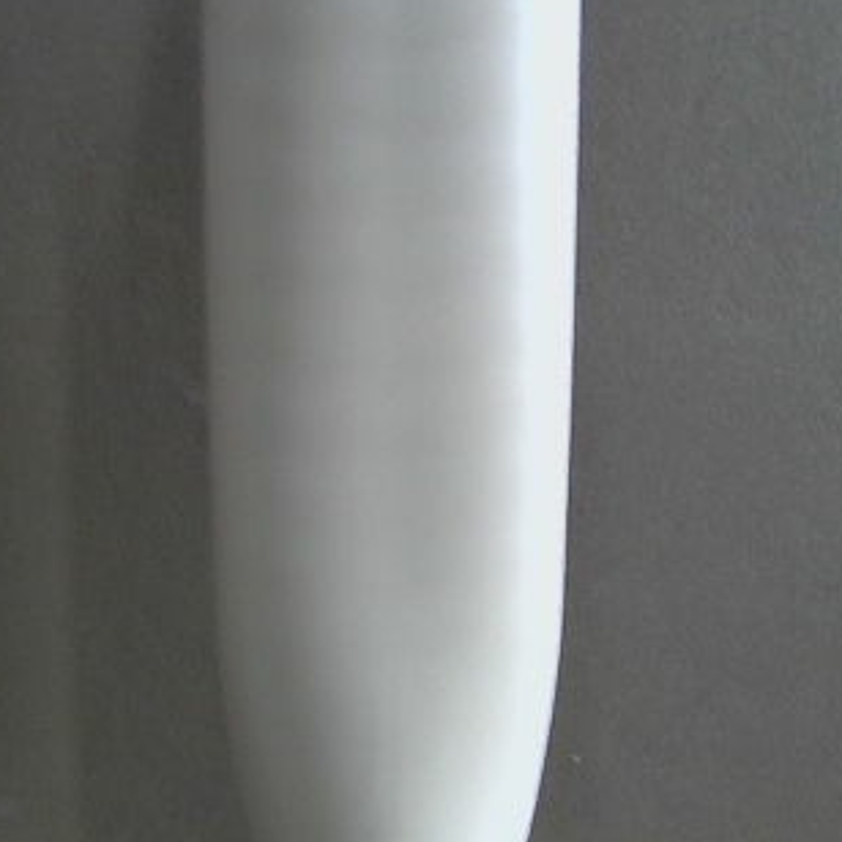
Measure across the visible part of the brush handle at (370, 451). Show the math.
Physical size ≈ 3.1 cm
Endpoints: (214, 451), (564, 451)
Size in pixels = 564 - 214 = 350 px
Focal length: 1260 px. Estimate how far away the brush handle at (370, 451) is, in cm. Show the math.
Depth = focal length × physical size / size in pixels = 1260 × 3.1 / 350 = 11.2 cm
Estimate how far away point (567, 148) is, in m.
0.115
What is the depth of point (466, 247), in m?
0.106
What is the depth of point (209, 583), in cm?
22.7
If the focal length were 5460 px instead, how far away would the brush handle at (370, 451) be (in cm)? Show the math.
Depth = focal length × physical size / size in pixels = 5460 × 3.1 / 350 = 48.4 cm
